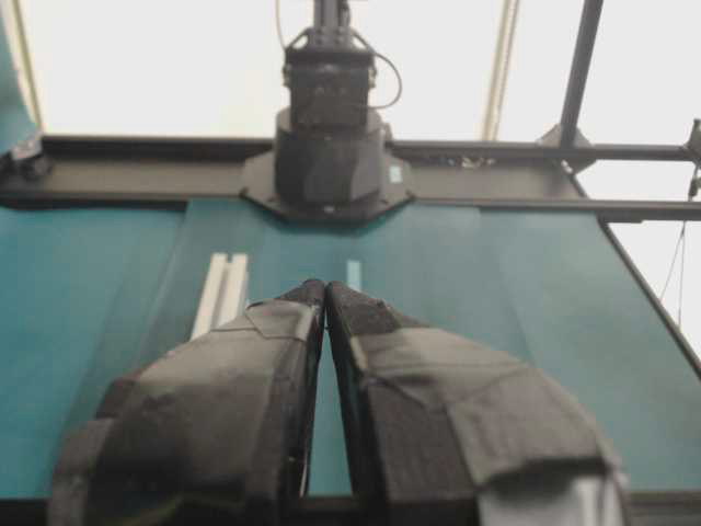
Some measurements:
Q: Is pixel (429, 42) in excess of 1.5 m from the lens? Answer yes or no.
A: No.
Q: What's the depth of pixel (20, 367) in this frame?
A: Close to 0.551 m.
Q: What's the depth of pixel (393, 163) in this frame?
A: Looks like 0.889 m.
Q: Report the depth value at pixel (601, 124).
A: 1.169 m or so.
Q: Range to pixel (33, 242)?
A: I'd say 0.723 m.
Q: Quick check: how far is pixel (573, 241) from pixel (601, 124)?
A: I get 0.519 m.
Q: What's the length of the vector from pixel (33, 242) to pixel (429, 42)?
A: My estimate is 0.714 m.
